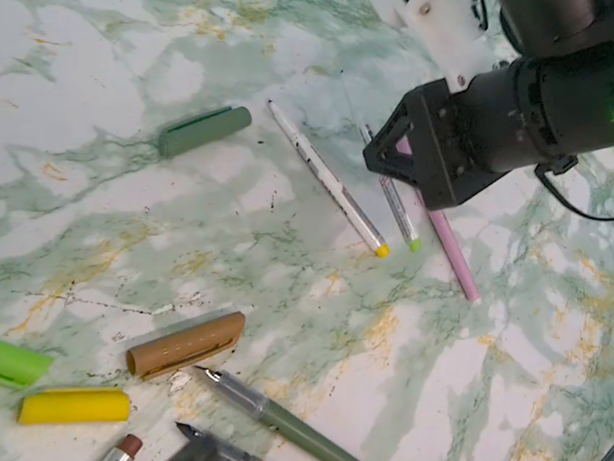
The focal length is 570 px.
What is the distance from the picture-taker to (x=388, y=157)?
0.387 meters

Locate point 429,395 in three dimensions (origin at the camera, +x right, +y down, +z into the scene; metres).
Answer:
(0.089, 0.108, 0.418)

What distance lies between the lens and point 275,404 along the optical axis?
0.361 meters

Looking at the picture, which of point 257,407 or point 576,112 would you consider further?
point 257,407

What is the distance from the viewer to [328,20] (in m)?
0.471

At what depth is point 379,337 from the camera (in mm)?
412

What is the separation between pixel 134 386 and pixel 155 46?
0.611 feet

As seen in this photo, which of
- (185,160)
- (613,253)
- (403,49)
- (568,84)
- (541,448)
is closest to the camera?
(568,84)

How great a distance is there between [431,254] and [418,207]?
0.121 ft

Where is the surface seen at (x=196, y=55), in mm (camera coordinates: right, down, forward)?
(-68, -109, 404)

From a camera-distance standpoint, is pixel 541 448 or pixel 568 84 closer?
pixel 568 84

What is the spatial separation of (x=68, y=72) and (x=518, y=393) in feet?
1.227

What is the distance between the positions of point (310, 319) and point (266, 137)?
0.118m

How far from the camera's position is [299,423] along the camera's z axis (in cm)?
36.3

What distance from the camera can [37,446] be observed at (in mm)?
319

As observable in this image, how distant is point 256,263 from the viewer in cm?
38.6

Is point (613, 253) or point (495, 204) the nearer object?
point (495, 204)

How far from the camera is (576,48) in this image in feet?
0.762

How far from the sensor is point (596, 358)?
51.8cm

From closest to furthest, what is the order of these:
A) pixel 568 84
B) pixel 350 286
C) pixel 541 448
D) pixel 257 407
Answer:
pixel 568 84 → pixel 257 407 → pixel 350 286 → pixel 541 448

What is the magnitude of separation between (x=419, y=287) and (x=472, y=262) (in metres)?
0.062

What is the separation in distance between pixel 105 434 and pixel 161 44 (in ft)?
0.683

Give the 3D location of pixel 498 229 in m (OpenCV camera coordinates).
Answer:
(0.172, 0.001, 0.501)
